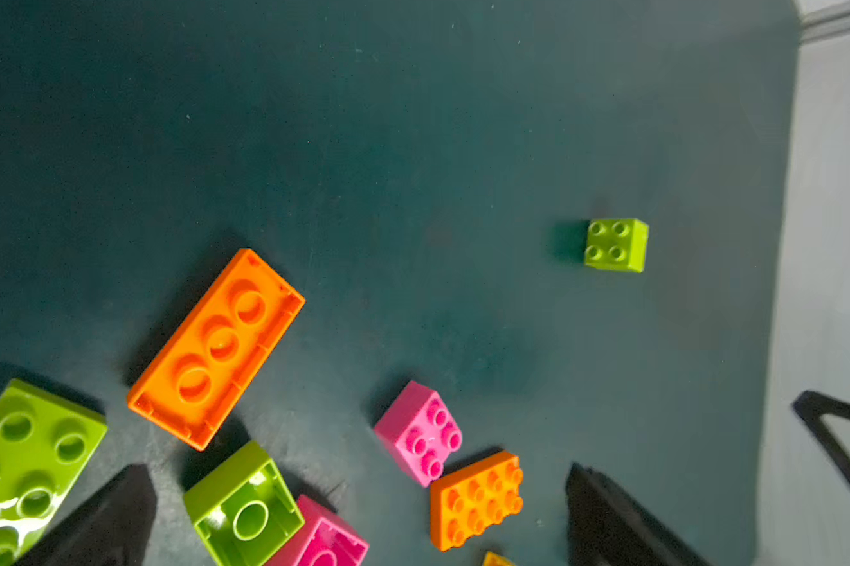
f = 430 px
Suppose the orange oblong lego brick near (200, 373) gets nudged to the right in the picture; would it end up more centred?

yes

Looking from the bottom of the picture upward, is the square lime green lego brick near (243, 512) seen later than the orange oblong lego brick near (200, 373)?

no

